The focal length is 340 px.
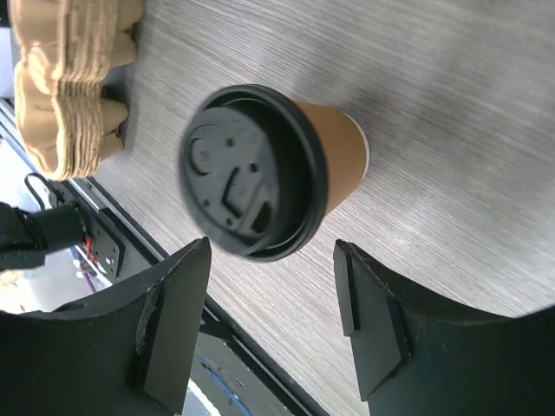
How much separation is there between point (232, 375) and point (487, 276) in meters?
0.298

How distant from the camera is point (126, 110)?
36.8 cm

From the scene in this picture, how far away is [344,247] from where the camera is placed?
142 mm

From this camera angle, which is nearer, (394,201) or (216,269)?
(394,201)

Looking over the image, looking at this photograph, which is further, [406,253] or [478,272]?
[406,253]

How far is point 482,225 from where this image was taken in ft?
0.635

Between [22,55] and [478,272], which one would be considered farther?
[22,55]

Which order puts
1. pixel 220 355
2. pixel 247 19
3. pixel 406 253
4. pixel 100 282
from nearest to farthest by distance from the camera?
1. pixel 406 253
2. pixel 247 19
3. pixel 220 355
4. pixel 100 282

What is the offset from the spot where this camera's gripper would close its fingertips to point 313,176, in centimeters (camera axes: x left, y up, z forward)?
(-1.8, 3.1, -0.4)

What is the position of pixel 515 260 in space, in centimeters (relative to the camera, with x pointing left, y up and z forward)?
(-13.3, -3.0, 18.9)

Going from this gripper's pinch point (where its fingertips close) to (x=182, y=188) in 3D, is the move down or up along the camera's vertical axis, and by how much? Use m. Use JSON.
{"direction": "up", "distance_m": 0.028}

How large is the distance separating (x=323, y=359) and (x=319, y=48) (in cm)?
24.8

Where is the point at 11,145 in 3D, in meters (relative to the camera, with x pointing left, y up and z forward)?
(0.485, 0.114, 0.610)

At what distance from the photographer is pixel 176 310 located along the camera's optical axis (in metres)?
0.103

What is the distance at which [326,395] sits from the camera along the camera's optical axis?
0.305m

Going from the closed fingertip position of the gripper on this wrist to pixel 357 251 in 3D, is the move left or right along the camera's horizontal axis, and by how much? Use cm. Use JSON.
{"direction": "right", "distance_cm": 3.2}

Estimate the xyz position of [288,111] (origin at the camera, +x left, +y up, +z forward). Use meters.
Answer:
(-0.004, 0.041, 0.144)

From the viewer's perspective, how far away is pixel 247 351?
14.98 inches

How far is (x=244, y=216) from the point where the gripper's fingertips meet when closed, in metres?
0.022

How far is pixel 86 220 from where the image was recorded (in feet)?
1.578

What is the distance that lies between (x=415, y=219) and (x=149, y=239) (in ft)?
1.091

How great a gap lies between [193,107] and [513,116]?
244 mm

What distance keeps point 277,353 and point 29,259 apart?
33.4 cm

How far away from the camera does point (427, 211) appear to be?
0.689 ft

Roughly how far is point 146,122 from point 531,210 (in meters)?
0.337

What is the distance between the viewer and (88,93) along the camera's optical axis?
1.035 ft

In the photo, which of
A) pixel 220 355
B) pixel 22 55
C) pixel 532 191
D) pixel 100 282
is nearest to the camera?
pixel 532 191
